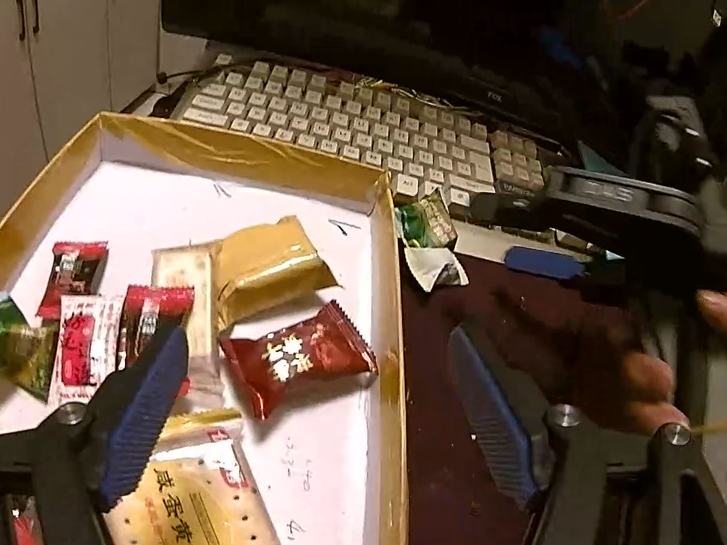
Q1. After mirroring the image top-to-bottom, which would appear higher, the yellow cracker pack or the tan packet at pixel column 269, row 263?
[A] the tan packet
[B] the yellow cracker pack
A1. B

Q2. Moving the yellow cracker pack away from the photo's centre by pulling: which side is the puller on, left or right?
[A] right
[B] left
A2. B

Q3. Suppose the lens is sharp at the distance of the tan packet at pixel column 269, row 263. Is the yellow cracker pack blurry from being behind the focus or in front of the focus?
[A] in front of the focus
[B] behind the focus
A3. A

